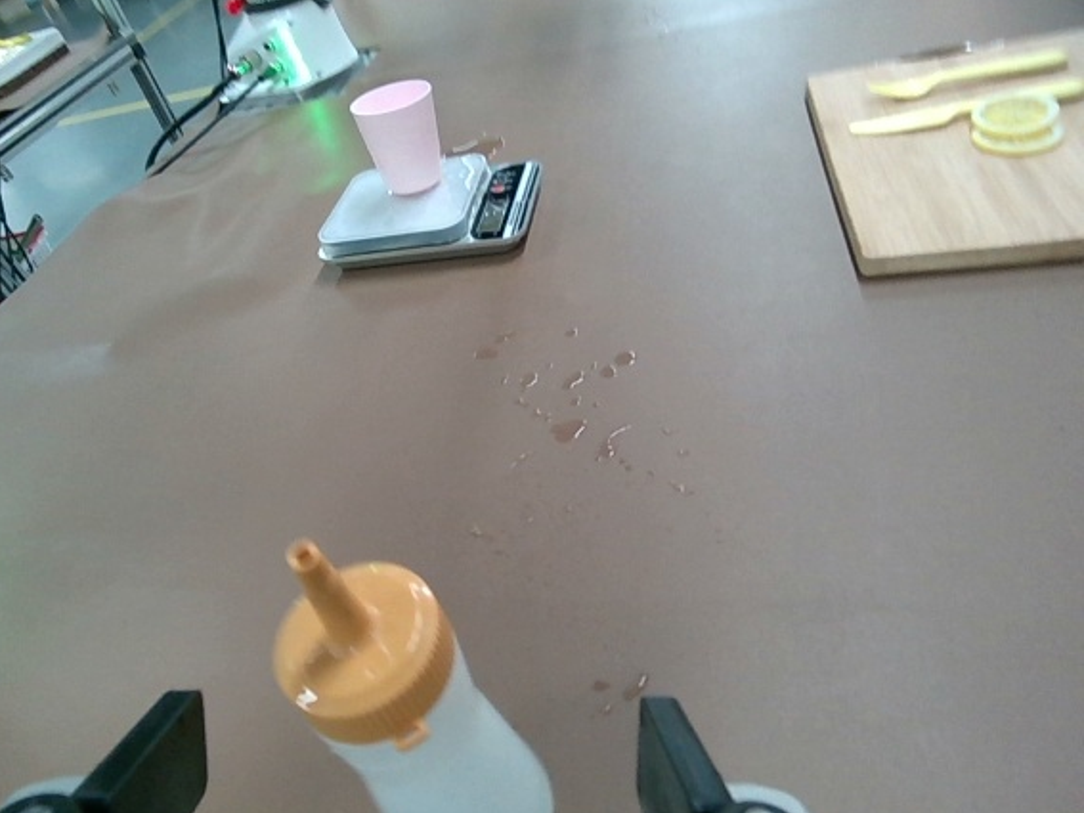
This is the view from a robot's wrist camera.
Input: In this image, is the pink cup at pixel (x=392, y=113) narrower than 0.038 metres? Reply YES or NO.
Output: NO.
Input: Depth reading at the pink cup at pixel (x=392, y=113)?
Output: 0.64 metres.
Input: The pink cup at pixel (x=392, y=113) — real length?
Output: 0.10 metres.
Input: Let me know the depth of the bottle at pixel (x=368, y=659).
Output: 0.21 metres.
